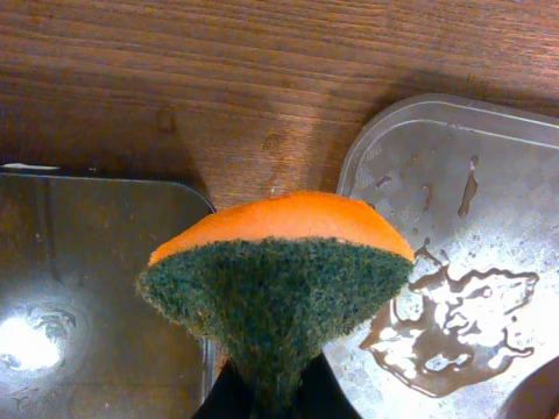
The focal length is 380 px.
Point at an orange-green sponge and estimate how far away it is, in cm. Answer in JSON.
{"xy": [280, 279], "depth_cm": 7.1}
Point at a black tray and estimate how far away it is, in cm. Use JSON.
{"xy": [23, 290], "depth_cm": 22.8}
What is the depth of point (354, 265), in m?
0.07
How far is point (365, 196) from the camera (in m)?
0.23
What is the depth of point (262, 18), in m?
0.19
